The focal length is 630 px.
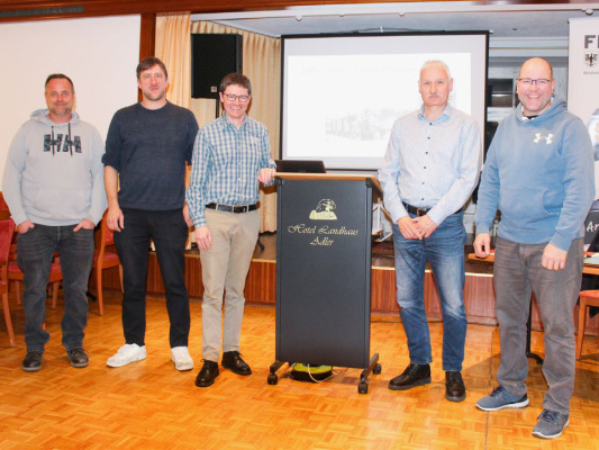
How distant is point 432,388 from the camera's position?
11.3 ft

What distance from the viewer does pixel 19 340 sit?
4385 millimetres

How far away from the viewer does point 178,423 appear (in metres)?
2.94

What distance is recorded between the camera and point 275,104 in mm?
8342

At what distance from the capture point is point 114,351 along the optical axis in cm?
412

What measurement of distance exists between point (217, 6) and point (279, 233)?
11.0 ft

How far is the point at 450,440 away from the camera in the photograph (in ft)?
9.18

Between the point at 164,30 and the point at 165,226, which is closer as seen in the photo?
the point at 165,226

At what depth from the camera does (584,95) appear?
18.5 ft

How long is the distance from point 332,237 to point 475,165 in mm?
826

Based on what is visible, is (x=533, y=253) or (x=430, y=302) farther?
(x=430, y=302)

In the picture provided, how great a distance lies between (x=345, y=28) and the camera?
7.67 m

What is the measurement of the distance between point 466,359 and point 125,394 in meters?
2.13

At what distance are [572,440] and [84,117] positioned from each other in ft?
17.4

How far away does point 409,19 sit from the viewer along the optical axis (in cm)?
720

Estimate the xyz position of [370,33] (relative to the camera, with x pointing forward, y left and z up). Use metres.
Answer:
(7.24, -0.81, 2.20)

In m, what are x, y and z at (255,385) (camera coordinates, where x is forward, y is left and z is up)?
(3.48, 0.24, -0.88)

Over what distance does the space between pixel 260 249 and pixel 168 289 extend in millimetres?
2931

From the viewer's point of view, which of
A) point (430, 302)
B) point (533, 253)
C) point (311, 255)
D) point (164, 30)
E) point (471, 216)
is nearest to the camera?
point (533, 253)

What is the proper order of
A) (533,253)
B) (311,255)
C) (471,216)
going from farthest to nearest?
(471,216), (311,255), (533,253)

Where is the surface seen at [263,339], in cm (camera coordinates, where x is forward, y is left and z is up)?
(447, 25, -81)

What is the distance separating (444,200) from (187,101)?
3.89 meters

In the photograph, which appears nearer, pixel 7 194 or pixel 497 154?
pixel 497 154
